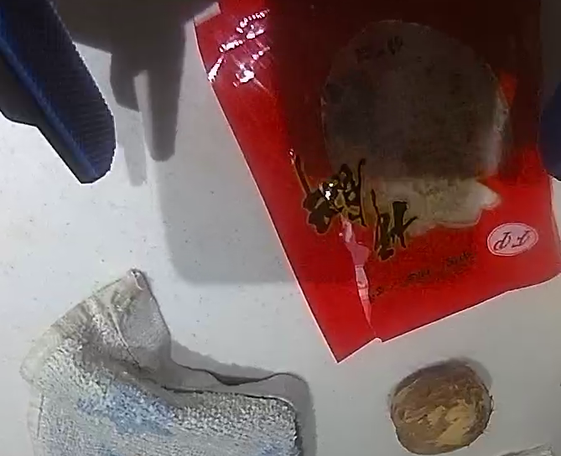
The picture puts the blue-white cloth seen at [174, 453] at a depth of 0.152 metres.
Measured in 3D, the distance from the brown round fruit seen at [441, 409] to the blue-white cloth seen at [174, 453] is 0.088 metres.
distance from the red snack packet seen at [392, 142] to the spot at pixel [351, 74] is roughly 0.022 metres
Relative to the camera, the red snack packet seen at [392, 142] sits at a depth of 0.135 metres.
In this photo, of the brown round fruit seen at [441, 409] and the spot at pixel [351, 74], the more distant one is the brown round fruit seen at [441, 409].
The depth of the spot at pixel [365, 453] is 0.197 metres.
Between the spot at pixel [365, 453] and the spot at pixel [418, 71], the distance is 0.151 metres.
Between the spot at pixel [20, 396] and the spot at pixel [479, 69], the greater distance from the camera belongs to the spot at pixel [20, 396].
